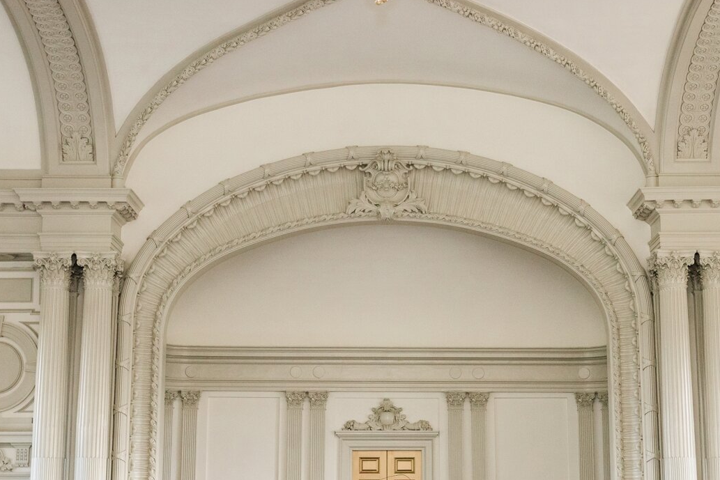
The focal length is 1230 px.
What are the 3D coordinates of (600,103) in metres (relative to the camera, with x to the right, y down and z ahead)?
(3.12, -1.77, 15.90)

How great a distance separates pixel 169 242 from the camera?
16.8m

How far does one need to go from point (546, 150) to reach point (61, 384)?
7.20 meters

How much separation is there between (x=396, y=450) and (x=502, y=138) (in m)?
4.90

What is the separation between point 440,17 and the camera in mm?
14935

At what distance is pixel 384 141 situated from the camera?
17.3 m

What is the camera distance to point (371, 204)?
17136 mm

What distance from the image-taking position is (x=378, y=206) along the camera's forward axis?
17.1 metres

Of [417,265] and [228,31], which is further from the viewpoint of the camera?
[417,265]

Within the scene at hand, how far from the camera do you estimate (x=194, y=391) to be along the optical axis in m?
18.2

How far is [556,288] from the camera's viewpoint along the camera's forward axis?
1870cm

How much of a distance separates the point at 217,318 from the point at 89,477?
4426 mm

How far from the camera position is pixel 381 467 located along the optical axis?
18.1 metres

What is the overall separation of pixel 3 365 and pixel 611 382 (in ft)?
26.3

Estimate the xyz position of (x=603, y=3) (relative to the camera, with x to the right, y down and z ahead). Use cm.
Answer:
(277, -268, 1393)

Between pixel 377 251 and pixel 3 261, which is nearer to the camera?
pixel 3 261

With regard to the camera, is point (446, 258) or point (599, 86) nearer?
point (599, 86)

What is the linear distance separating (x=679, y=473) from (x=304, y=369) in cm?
597

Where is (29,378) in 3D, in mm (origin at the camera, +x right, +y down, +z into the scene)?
(-4178, 1759, 15629)

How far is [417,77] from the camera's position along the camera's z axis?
1689cm

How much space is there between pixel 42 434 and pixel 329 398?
15.8 feet
